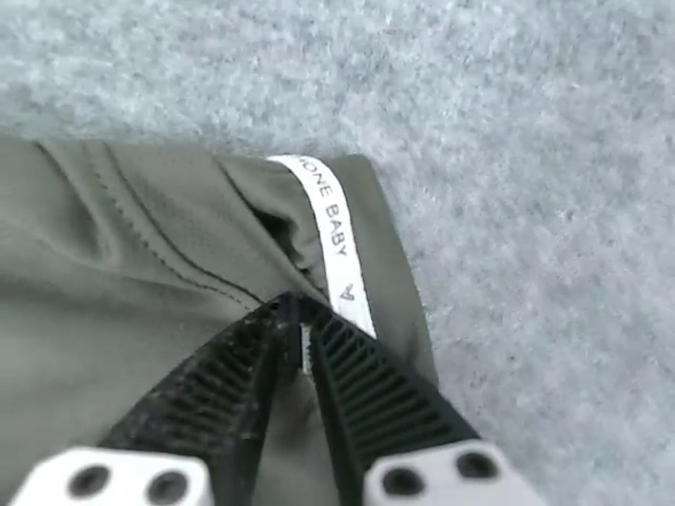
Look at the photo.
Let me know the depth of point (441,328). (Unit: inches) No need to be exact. 5 in
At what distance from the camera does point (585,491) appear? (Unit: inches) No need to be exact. 6 in
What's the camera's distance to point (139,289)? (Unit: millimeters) 118 mm
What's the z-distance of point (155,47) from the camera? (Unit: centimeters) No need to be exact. 11 cm
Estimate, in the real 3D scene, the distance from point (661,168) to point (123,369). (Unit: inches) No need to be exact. 6 in
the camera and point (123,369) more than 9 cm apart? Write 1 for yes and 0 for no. 1
